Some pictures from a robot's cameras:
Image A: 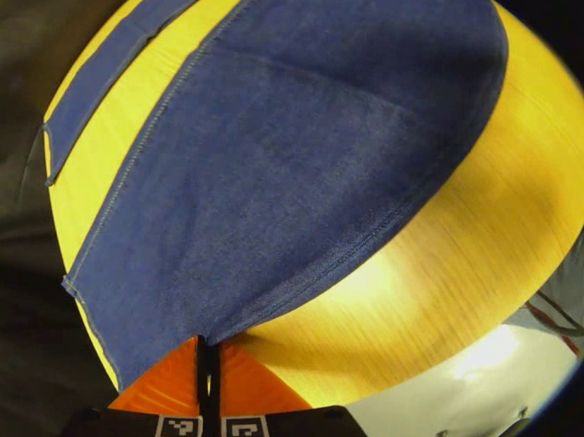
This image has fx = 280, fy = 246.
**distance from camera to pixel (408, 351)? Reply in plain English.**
I'd say 11.3 centimetres.

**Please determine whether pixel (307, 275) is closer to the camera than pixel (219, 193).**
yes

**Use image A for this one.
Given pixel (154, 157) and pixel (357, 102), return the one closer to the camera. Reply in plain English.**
Pixel (357, 102) is in front.

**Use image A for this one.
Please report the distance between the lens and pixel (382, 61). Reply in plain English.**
Roughly 12.5 centimetres.

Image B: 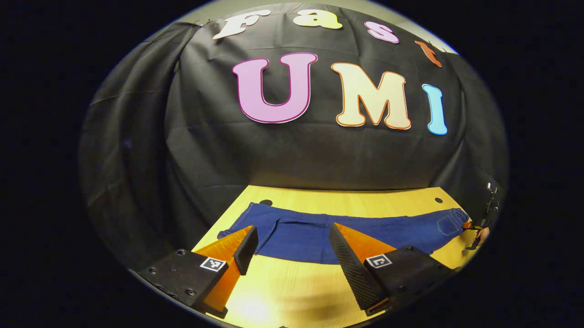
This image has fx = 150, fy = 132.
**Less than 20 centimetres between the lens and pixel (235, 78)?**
no

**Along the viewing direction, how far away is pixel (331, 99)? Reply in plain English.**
Close to 45.5 centimetres.

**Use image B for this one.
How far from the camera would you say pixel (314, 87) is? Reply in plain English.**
44.5 centimetres, roughly.

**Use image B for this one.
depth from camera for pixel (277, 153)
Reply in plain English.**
I'd estimate 59.8 centimetres.

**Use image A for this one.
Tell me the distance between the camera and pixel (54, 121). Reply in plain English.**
34.7 centimetres from the camera.

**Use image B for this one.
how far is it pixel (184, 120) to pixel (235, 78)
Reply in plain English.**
roughly 33.5 centimetres

